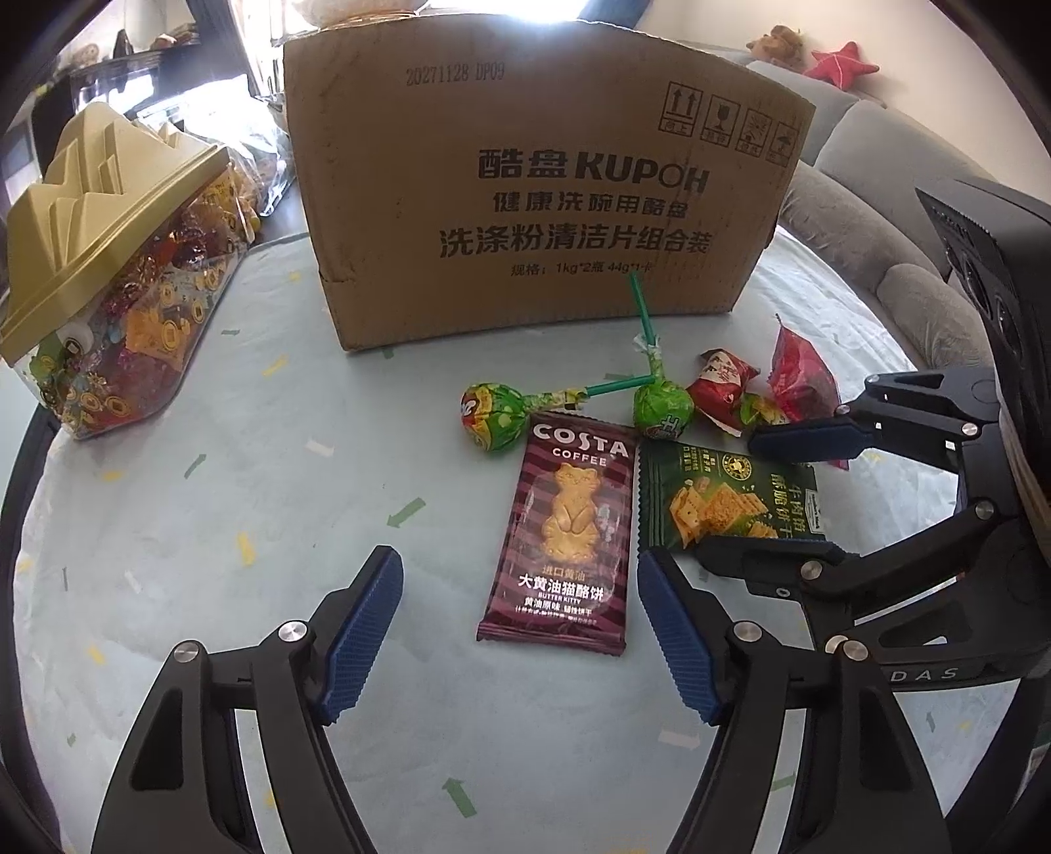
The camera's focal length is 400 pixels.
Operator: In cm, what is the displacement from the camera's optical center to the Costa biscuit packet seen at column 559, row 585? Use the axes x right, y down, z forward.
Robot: 1.2, 4.3, 12.0
